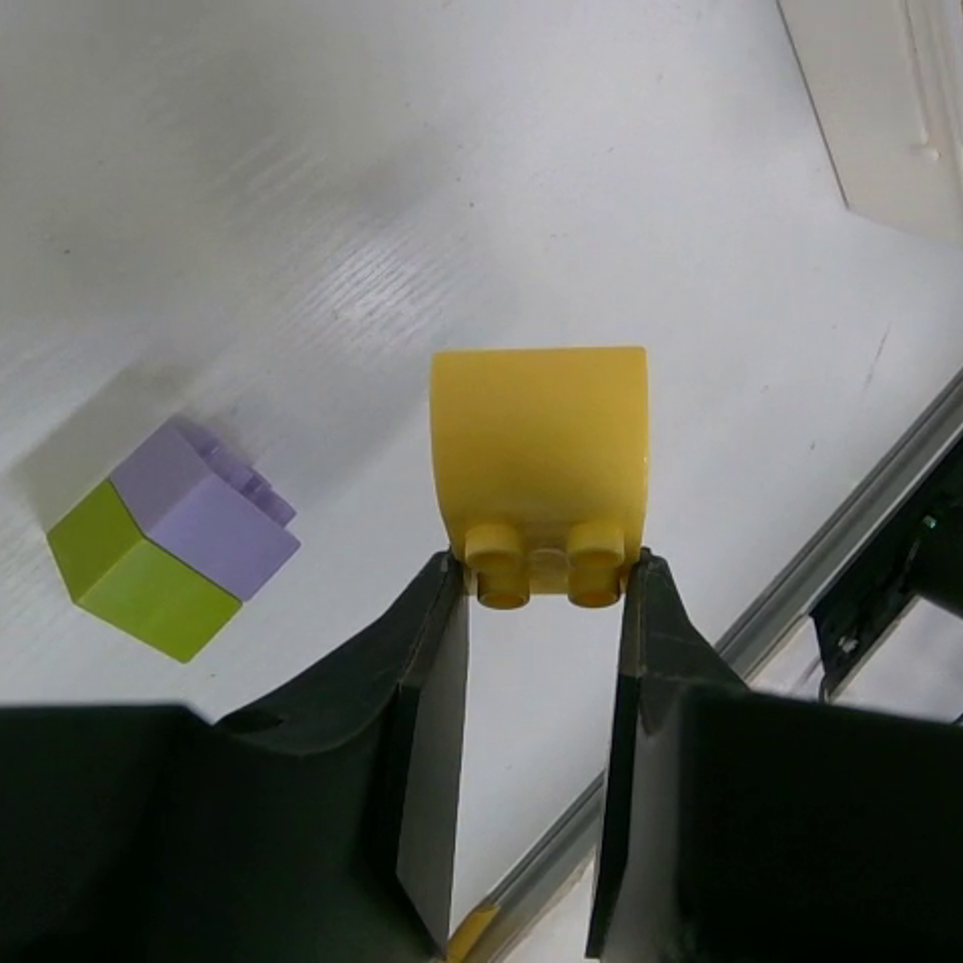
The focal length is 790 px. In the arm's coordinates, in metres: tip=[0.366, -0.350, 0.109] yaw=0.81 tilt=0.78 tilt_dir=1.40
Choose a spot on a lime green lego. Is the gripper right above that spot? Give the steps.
Lime green lego: pixel (121, 576)
Going straight down, the gripper lands at: (317, 428)
Gap right in the picture ~ -0.059 m
Gap up in the picture ~ -0.008 m
Picture right, in the arm's axes = (cos(yaw), sin(yaw)) = (cos(0.81), sin(0.81)) = (0.689, 0.724)
Picture up, in the arm's axes = (-sin(yaw), cos(yaw)) = (-0.724, 0.689)
Move = gap right * picture right + gap up * picture up = -0.059 * (0.689, 0.724) + (-0.008) * (-0.724, 0.689) = (-0.035, -0.048) m
New position = tip + move = (0.366, -0.350) + (-0.035, -0.048) = (0.331, -0.398) m
Length of the move = sqrt((-0.035)**2 + (-0.048)**2) = 0.059 m
Lined up (within 0.02 m)? 0.059 >= 0.02, so no
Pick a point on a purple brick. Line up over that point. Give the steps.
Purple brick: pixel (193, 496)
Going straight down, the gripper lands at: (317, 428)
Gap right in the picture ~ -0.041 m
Gap up in the picture ~ 0.005 m, after correcting for the viewing angle (in raw pixels, the point is below the landing spot)
Picture right, in the arm's axes = (cos(yaw), sin(yaw)) = (cos(0.81), sin(0.81)) = (0.689, 0.724)
Picture up, in the arm's axes = (-sin(yaw), cos(yaw)) = (-0.724, 0.689)
Move = gap right * picture right + gap up * picture up = -0.041 * (0.689, 0.724) + 0.005 * (-0.724, 0.689) = (-0.032, -0.026) m
New position = tip + move = (0.366, -0.350) + (-0.032, -0.026) = (0.334, -0.376) m
Length of the move = sqrt((-0.032)**2 + (-0.026)**2) = 0.041 m
Lined up before the move (within 0.02 m)? 0.041 >= 0.02, so no
